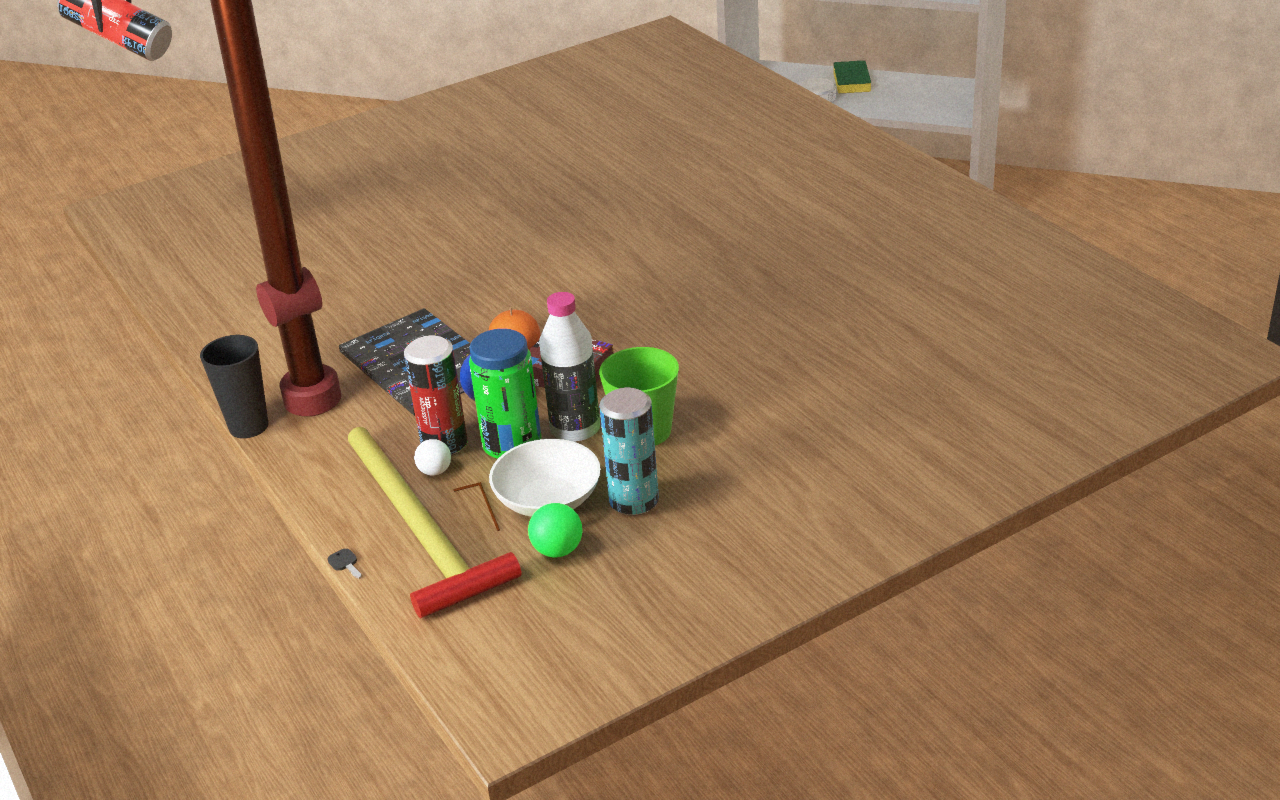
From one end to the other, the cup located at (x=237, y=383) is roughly 0.12 metres.
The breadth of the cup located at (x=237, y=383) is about 0.05 metres.
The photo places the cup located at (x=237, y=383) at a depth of 1.81 metres.
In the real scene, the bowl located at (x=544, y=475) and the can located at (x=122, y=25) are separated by 0.78 metres, point to point.
